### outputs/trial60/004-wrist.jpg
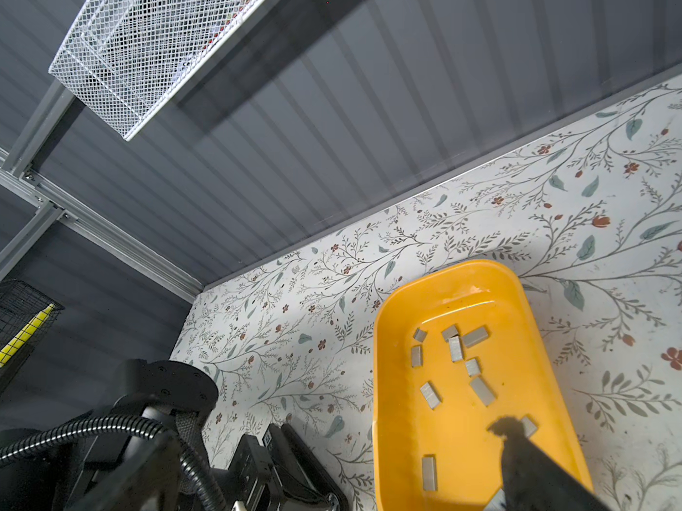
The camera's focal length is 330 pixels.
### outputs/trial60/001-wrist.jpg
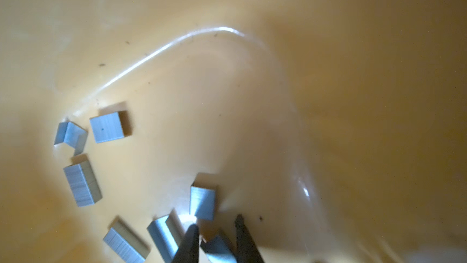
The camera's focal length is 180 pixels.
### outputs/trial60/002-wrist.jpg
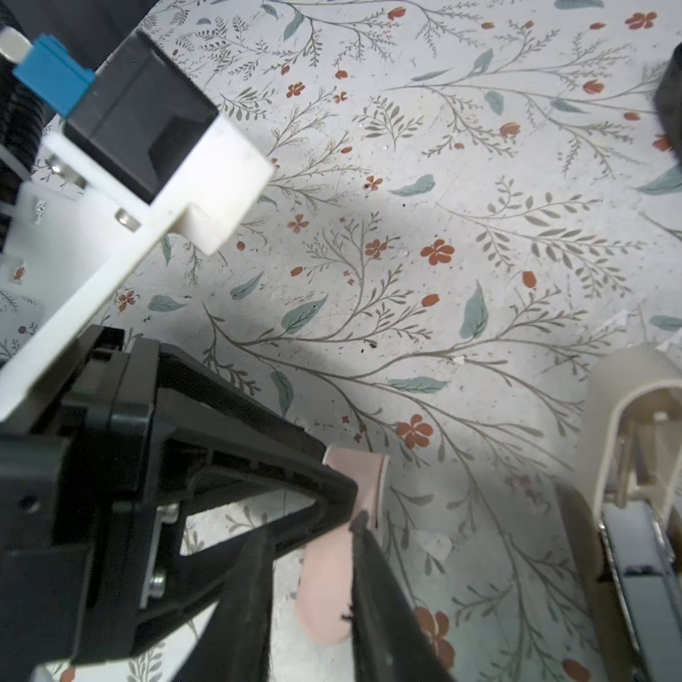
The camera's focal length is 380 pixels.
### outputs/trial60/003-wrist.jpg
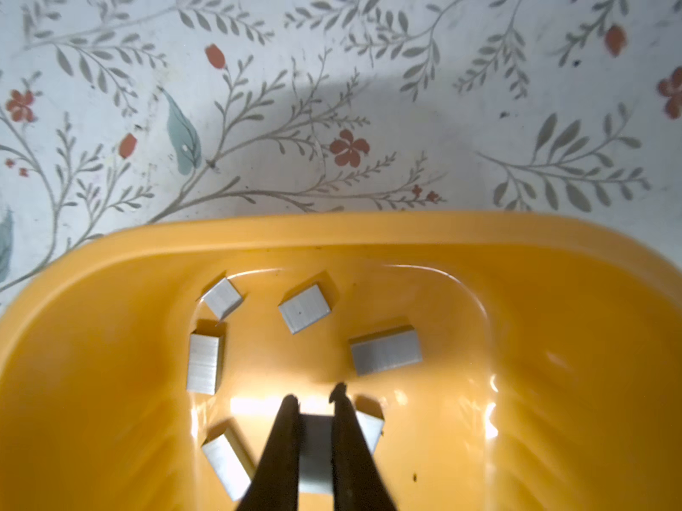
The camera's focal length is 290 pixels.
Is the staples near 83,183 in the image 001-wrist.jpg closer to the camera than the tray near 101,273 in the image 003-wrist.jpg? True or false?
false

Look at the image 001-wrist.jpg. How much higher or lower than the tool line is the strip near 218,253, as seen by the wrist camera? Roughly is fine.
6 mm down

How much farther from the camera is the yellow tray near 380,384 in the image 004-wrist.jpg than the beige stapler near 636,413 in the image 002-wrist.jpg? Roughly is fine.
244 mm

